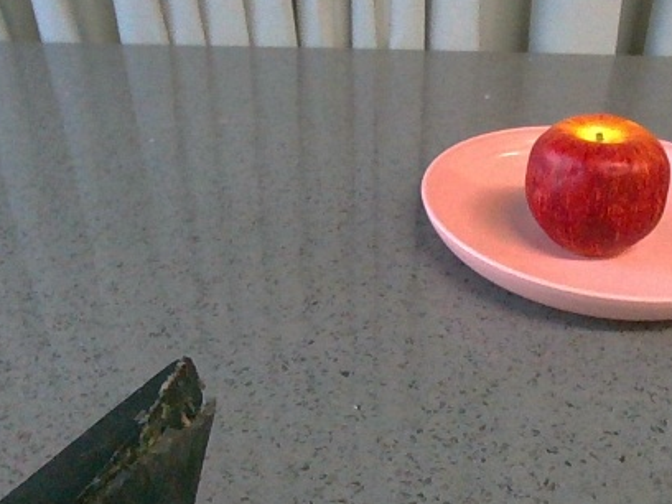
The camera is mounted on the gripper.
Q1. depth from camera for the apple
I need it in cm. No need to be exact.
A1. Around 31cm

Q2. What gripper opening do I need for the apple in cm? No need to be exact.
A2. Around 7cm

